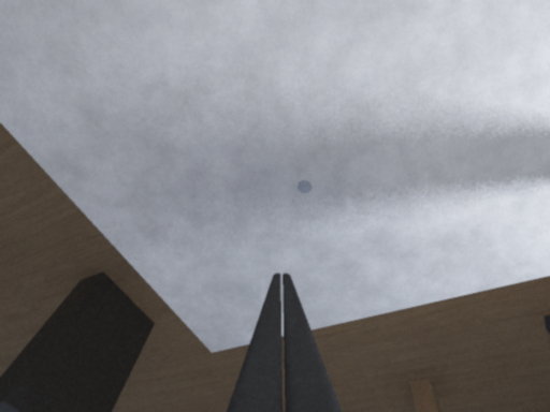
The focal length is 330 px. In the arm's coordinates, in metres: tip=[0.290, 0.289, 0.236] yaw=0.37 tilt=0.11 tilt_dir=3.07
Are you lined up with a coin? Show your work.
Coin: pixel (304, 186)
Spot straight below the gripper: (301, 109)
Error right in the picture: about 0.011 m
Error up in the picture: about -0.107 m
Picture right, in the arm's axes = (cos(yaw), sin(yaw)) = (cos(0.37), sin(0.37)) = (0.932, 0.362)
Picture up, in the arm's axes = (-sin(yaw), cos(yaw)) = (-0.362, 0.932)
Move = error right * picture right + error up * picture up = 0.011 * (0.932, 0.362) + (-0.107) * (-0.362, 0.932) = (0.049, -0.096) m
New position = tip + move = (0.290, 0.289) + (0.049, -0.096) = (0.339, 0.193) m
Length of the move = sqrt(0.049^2 + (-0.096)^2) = 0.108 m
Lined up (within 0.02 m)? 0.108 >= 0.02, so no
